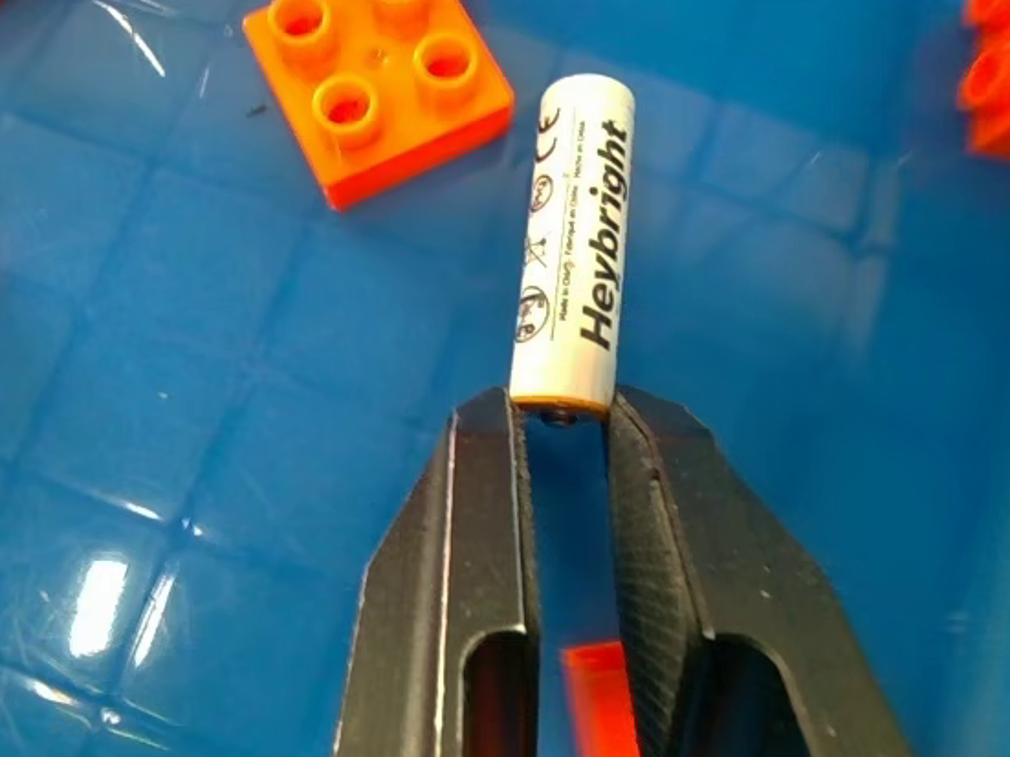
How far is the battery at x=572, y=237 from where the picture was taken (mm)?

The battery at x=572, y=237 sits about 100 mm away.

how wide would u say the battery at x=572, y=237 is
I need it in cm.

1.4 cm or so.

